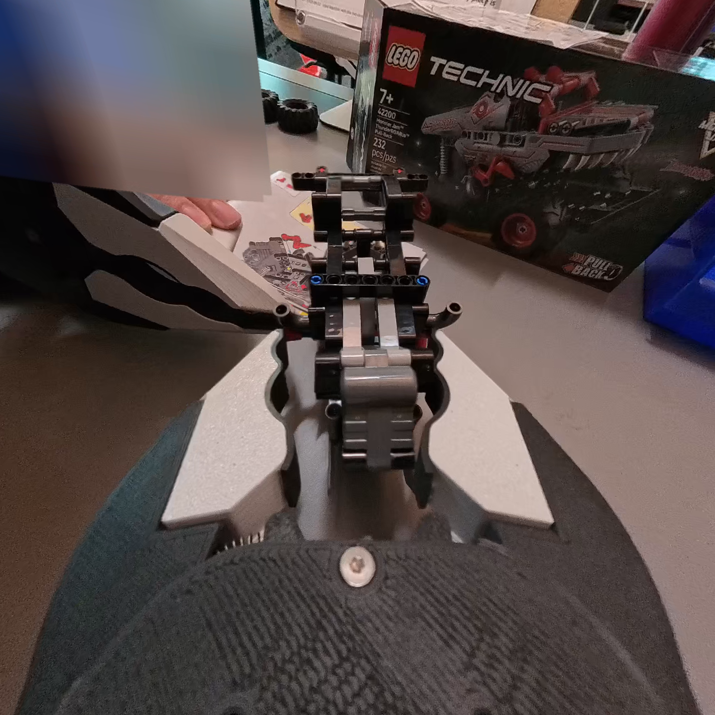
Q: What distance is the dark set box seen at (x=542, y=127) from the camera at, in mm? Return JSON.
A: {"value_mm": 222}
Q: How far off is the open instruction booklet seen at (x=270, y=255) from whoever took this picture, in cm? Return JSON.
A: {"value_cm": 25.4}
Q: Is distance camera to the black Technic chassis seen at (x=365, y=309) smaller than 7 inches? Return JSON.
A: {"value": true}
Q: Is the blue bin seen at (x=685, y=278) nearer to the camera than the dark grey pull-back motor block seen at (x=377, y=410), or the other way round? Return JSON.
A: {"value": "dark grey pull-back motor block"}
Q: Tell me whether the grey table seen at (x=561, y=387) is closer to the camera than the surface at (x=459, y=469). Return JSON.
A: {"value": false}
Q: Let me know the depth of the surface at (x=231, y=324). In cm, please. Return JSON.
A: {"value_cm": 15.1}
